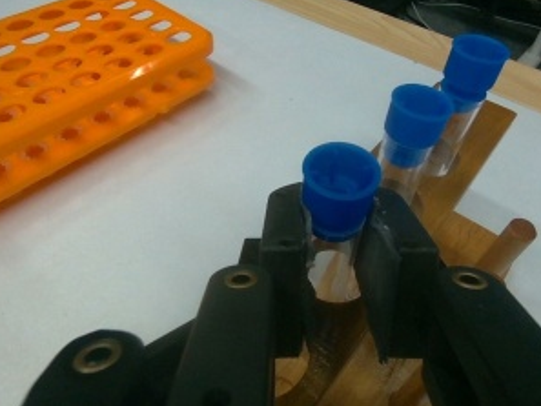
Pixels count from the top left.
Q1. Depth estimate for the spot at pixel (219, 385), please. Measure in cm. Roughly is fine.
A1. Its depth is about 5cm.

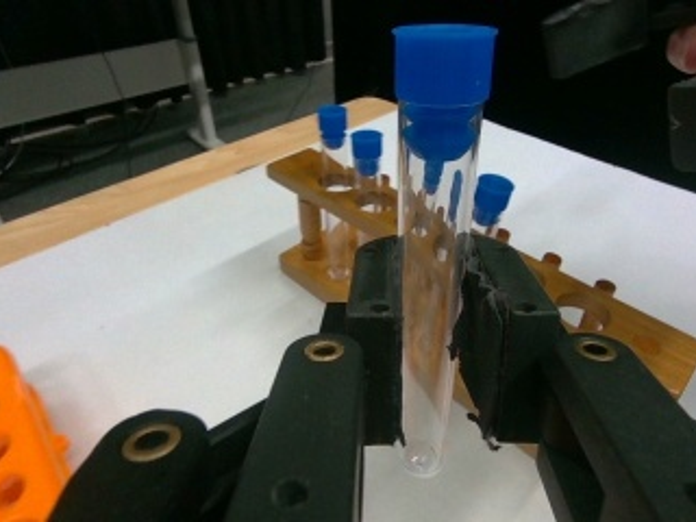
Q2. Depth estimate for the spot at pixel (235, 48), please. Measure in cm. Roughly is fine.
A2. Its depth is about 228cm.

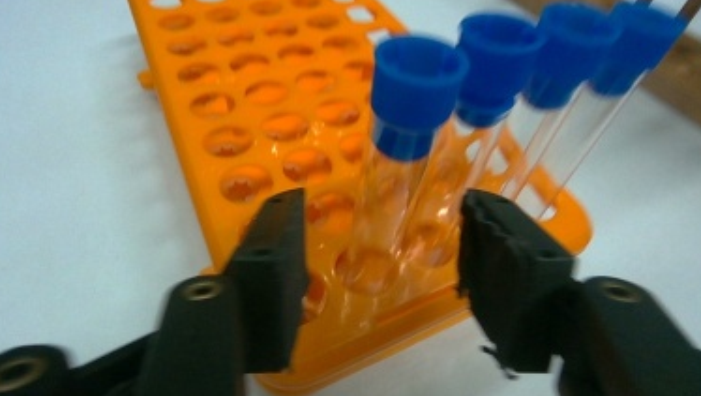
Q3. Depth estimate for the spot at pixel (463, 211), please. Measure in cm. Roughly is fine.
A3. Its depth is about 9cm.

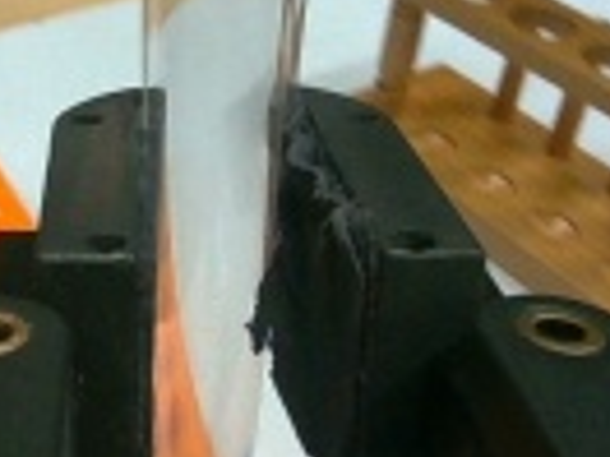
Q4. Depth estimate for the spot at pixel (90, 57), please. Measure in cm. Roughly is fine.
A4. Its depth is about 46cm.

